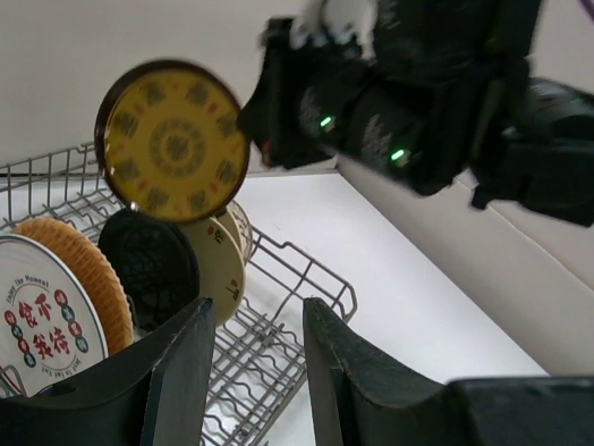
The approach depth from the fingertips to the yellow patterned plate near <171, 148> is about 26 cm.
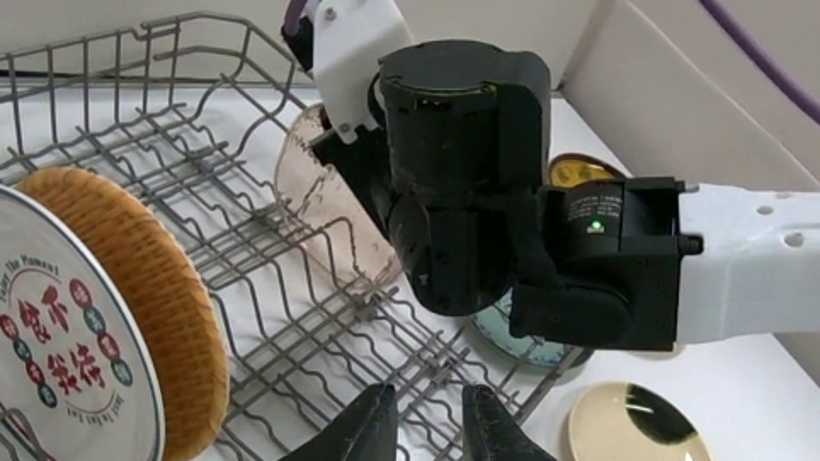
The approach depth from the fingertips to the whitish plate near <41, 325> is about 14 cm.
